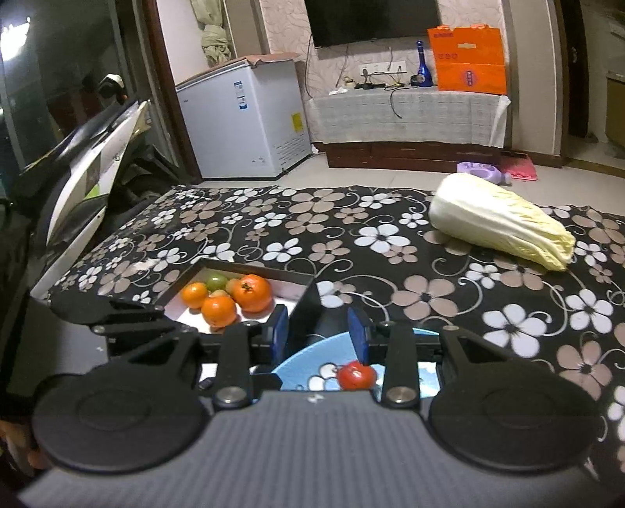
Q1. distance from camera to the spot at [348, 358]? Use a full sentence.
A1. From the viewpoint of this photo, the spot at [348, 358] is 22.8 cm away.

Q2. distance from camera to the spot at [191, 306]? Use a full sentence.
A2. From the viewpoint of this photo, the spot at [191, 306] is 32.5 cm away.

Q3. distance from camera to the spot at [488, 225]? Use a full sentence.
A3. From the viewpoint of this photo, the spot at [488, 225] is 30.0 cm away.

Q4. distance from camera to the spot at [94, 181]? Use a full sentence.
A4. From the viewpoint of this photo, the spot at [94, 181] is 91.9 cm away.

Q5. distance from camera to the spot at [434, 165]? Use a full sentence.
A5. From the viewpoint of this photo, the spot at [434, 165] is 159.9 cm away.

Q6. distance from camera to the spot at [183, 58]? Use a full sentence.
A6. From the viewpoint of this photo, the spot at [183, 58] is 187.6 cm away.

